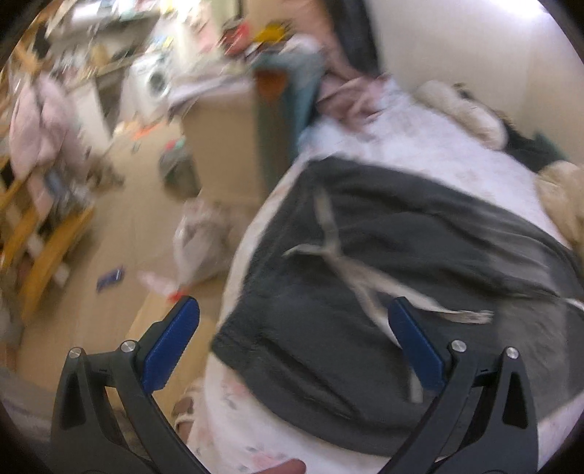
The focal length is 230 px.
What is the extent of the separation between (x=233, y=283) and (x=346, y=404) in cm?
21.1

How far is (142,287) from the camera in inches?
29.00

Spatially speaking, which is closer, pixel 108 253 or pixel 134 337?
pixel 134 337

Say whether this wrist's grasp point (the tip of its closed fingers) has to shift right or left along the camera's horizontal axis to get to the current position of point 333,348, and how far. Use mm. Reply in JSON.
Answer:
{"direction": "right", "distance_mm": 39}

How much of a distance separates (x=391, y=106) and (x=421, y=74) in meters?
0.641

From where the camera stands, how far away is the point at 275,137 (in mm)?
377

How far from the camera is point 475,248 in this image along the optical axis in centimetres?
31.4

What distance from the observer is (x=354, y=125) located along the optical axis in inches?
20.54

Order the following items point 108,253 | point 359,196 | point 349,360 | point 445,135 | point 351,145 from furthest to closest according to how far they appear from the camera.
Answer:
point 108,253, point 445,135, point 351,145, point 359,196, point 349,360

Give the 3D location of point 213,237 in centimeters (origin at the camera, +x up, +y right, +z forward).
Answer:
(-1.1, -28.2, 76.8)

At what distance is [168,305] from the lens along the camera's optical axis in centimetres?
56.9

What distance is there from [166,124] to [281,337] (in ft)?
7.956

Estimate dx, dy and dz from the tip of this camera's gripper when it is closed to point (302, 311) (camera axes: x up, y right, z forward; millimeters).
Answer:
(-44, 11, 88)

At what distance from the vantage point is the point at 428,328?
0.074 m

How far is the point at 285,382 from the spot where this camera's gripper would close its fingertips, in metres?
0.103

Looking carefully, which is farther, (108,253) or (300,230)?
(108,253)

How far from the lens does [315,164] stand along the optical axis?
37.3 centimetres

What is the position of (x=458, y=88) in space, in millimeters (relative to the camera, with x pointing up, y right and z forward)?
(961, 1092, 931)

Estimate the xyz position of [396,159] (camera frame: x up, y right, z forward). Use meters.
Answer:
(0.176, 0.244, 0.466)

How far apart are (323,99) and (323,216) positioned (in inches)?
15.32

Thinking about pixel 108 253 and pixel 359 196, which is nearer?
pixel 359 196

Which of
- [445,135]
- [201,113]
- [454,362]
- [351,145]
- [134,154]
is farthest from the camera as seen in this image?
[134,154]

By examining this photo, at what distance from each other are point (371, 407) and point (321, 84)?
2.156ft

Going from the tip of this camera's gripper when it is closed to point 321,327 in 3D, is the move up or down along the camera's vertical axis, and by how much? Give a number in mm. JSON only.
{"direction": "down", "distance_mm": 57}

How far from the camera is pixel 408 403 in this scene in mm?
153

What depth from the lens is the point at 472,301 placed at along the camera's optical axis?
0.241m

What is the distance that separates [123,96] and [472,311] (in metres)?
2.916
